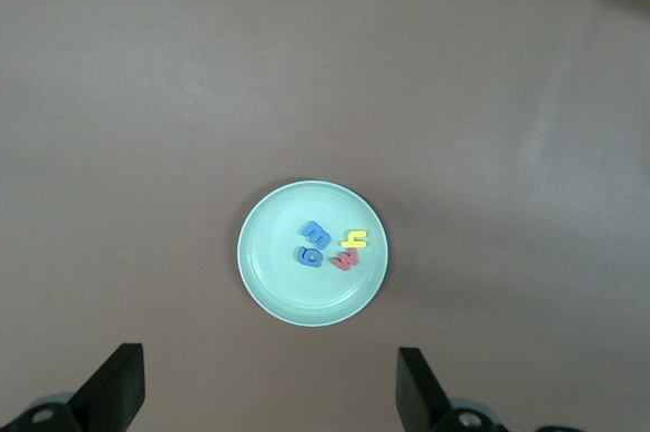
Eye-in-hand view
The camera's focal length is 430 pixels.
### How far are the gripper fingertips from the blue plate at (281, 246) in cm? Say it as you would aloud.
Forty-three centimetres

